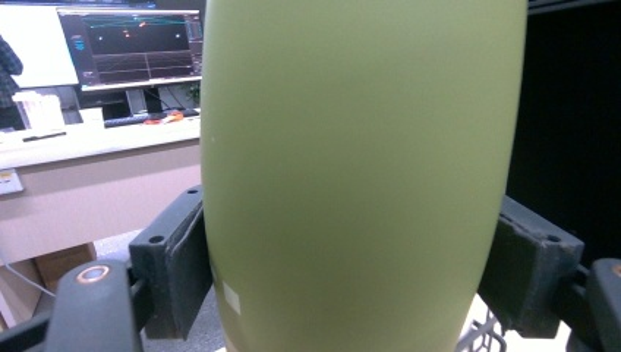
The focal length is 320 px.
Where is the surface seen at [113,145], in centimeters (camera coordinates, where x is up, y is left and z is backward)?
(11.6, 75.3, -120.9)

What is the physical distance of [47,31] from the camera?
126.99 inches

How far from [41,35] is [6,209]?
3078 millimetres

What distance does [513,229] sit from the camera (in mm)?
74

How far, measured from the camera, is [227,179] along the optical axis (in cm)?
6.0

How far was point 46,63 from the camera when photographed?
10.810 ft

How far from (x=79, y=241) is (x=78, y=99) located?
3.011 meters

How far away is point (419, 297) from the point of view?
0.061 meters

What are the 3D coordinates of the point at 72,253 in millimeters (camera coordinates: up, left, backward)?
(-376, 1167, -1547)

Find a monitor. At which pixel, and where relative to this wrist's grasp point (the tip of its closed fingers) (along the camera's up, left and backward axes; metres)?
(128, 47), offset (0.621, 0.880, -1.394)

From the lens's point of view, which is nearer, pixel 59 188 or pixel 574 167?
pixel 574 167

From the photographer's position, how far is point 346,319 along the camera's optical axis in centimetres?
6.2

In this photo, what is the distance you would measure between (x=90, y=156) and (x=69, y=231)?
32.2cm

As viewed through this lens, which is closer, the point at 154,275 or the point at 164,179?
the point at 154,275

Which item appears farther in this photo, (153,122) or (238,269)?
(153,122)

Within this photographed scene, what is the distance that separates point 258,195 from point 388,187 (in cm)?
2.3

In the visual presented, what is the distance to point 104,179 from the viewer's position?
124.9 centimetres

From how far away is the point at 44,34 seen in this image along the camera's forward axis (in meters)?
3.218
